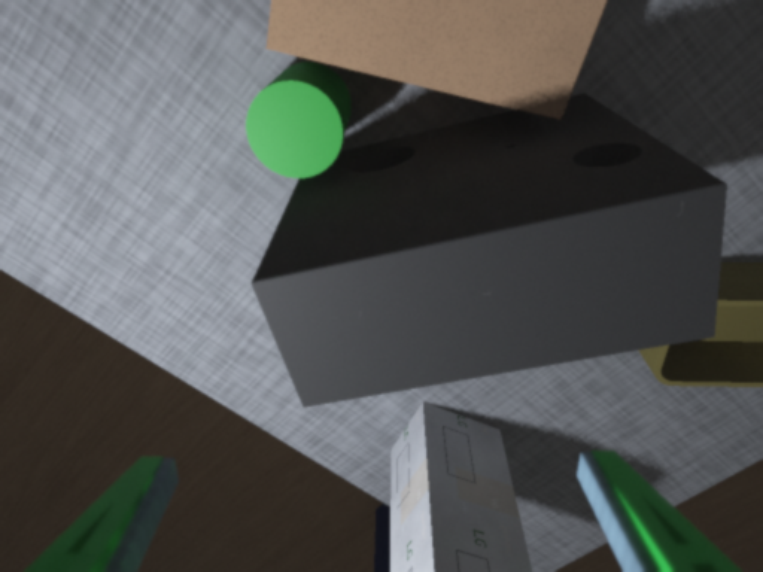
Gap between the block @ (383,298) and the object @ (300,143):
0.7 centimetres
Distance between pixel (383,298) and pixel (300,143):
11.4 centimetres
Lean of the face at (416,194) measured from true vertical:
0°
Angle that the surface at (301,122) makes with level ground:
0°
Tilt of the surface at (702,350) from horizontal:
90°
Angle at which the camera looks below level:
60°
